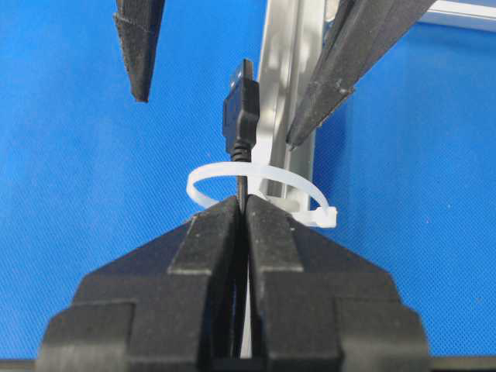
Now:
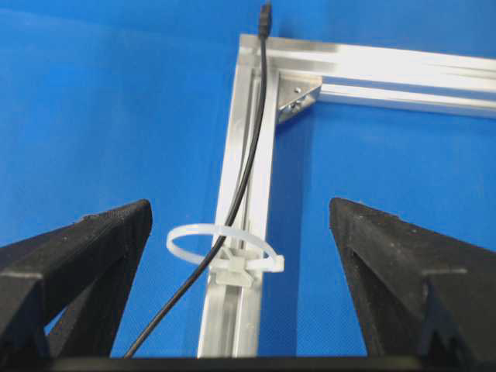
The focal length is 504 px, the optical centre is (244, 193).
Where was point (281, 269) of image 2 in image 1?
[333, 224]
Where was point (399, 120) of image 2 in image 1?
[470, 43]
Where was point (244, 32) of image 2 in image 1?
out of view
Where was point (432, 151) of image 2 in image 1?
out of view
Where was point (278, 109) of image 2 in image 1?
[326, 21]
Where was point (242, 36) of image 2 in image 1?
out of view
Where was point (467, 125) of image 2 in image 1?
out of view
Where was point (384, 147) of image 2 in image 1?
[452, 75]
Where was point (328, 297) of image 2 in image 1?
[383, 257]
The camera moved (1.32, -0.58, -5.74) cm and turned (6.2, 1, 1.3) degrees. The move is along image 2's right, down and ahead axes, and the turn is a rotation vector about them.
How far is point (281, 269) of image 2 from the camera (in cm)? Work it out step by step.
Same point in image 1: (333, 224)
Lens distortion: small
Corrected for the turn = (333, 224) rotated by (-6.2, -1, -1.3) degrees = (326, 277)
Shift in x = 326 - 281 = 45 px
Pixels from centre = 326 - 244 = 82 px
Depth = (focal length * move right - pixels from centre * move ahead) / shift = (504 * 1.32 - 82 * (-5.74)) / 45 = (665.28 - (-470.68)) / 45 = 1135.96 / 45 = 25.2 cm
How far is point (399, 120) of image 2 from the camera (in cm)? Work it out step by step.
Same point in image 1: (470, 43)
Lens distortion: small
Corrected for the turn = (470, 43) rotated by (-6.2, -1, -1.3) degrees = (451, 97)
Shift in x = 451 - 399 = 52 px
Pixels from centre = 451 - 244 = 207 px
Depth = (focal length * move right - pixels from centre * move ahead) / shift = (504 * 1.32 - 207 * (-5.74)) / 52 = (665.28 - (-1188.18)) / 52 = 1853.46 / 52 = 35.6 cm
